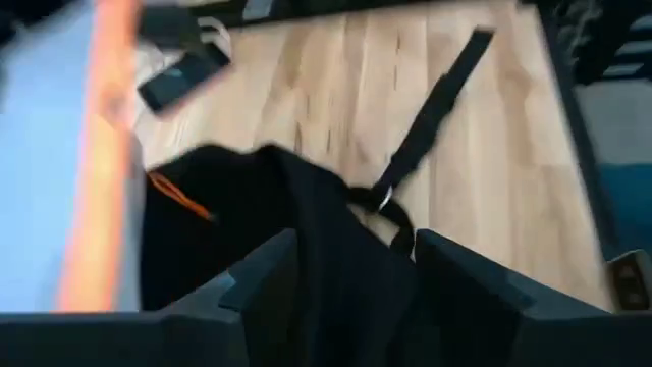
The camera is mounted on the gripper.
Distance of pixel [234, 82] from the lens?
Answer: around 51.4 cm
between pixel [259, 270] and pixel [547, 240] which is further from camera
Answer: pixel [547, 240]
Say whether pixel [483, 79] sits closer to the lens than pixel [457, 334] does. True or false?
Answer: false
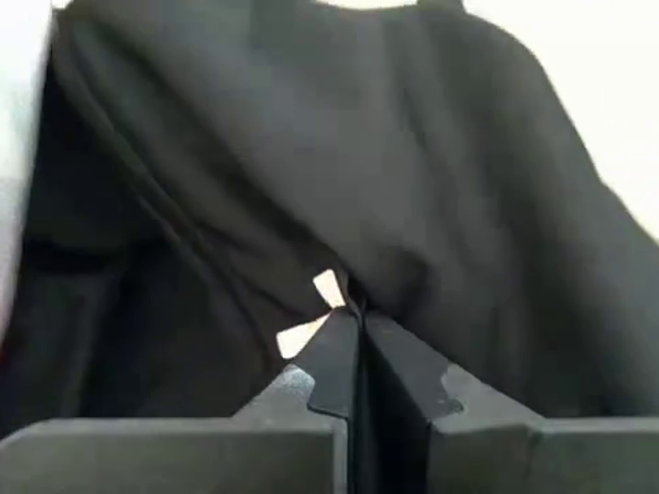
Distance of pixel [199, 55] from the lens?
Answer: around 12.7 cm
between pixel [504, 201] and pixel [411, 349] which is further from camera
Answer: pixel [504, 201]
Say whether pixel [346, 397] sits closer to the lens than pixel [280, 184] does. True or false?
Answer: true
